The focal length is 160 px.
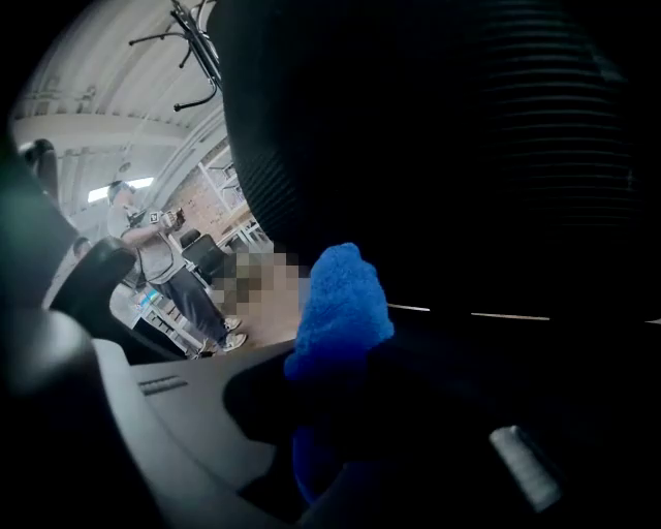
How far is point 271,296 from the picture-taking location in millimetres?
1451

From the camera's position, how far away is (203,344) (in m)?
1.226

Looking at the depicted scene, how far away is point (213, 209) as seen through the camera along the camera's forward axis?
2.578 m

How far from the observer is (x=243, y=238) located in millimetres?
2432

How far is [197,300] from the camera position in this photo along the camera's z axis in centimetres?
95.5

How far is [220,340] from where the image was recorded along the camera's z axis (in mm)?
1079

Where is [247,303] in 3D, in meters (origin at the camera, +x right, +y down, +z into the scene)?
(-0.932, 0.452, 1.562)

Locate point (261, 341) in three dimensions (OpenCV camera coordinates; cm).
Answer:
(-49.9, 56.2, 98.1)

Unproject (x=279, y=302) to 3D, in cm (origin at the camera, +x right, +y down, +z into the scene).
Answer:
(-46.0, 34.9, 129.5)

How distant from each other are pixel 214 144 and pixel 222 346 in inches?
126.54

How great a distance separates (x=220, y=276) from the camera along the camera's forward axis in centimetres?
175.6

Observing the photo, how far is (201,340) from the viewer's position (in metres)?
1.286

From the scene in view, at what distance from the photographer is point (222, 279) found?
182.6cm
